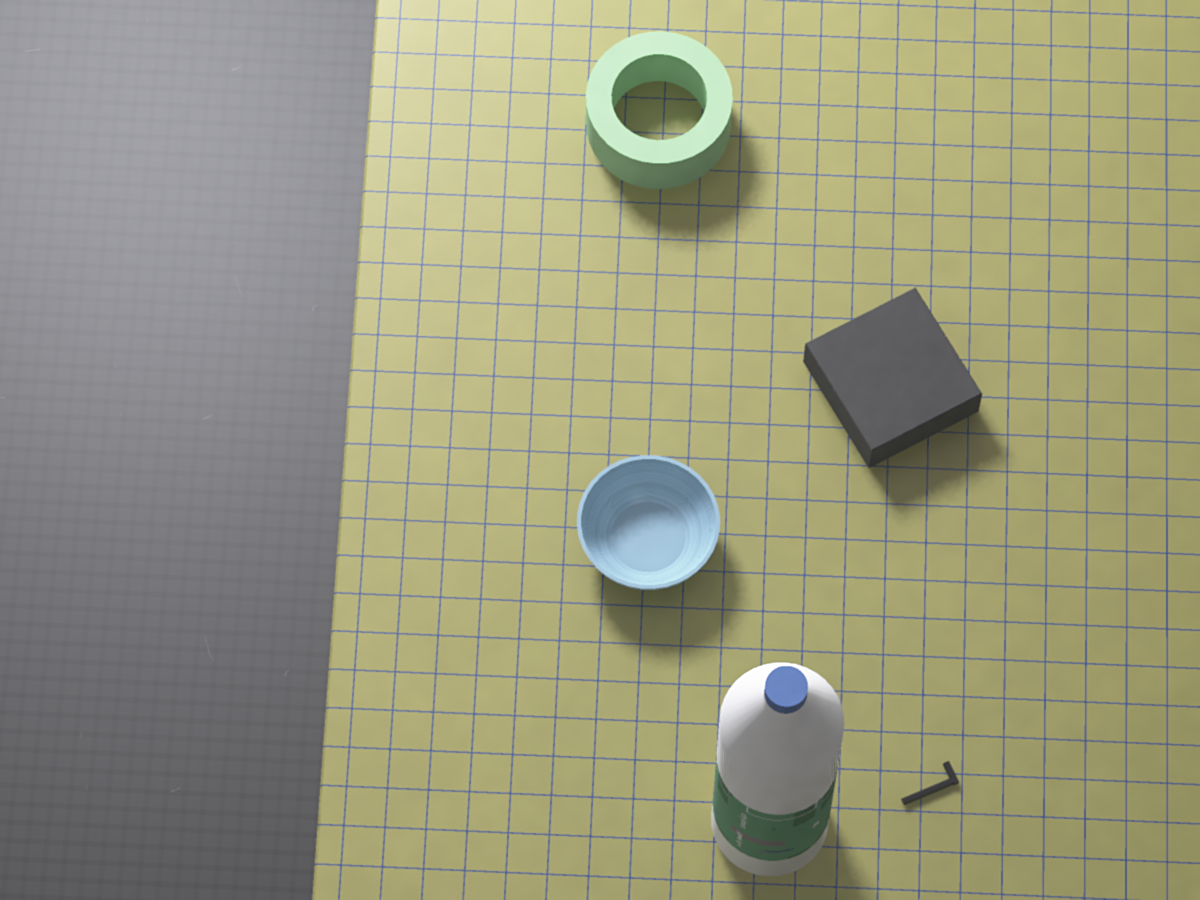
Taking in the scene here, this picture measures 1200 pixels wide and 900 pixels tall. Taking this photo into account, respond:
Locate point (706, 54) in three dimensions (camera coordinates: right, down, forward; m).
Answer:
(0.084, -0.314, 3.599)

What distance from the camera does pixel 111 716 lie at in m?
4.11

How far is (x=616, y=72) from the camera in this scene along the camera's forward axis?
3593mm

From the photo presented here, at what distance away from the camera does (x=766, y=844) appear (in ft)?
10.90

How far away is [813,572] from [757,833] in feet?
0.87

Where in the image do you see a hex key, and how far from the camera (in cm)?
(934,787), 341.7 cm

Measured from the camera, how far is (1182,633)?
346.9cm

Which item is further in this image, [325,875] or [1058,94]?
[1058,94]

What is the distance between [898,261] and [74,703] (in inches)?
37.92

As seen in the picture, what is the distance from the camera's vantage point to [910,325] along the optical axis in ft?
11.56

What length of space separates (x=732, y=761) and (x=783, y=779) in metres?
0.04

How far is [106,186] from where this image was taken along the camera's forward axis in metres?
4.30

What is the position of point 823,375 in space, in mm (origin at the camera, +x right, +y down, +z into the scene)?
(173, -58, 3512)

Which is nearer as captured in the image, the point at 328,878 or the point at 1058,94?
the point at 328,878

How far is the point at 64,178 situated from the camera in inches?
169.58

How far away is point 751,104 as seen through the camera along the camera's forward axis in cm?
363.6

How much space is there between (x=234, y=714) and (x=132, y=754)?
0.10 metres

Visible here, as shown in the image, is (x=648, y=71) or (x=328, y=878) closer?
(x=328, y=878)
